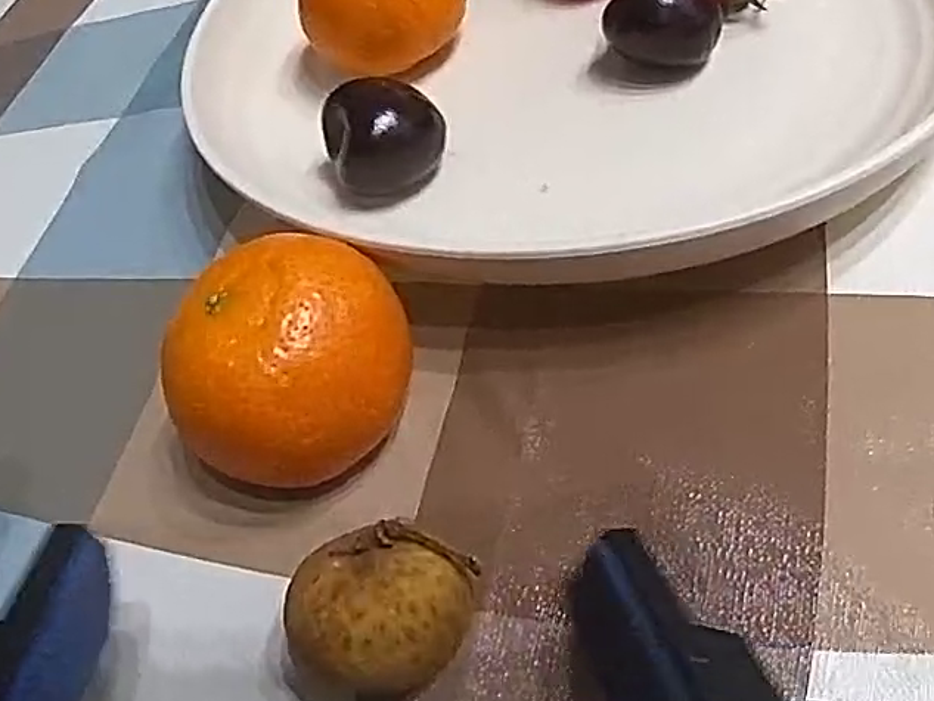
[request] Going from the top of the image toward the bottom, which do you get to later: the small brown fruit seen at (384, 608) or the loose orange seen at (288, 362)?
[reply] the small brown fruit
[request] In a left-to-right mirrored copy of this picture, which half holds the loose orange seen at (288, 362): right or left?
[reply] right
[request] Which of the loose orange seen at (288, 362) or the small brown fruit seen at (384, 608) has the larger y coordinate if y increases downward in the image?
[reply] the small brown fruit
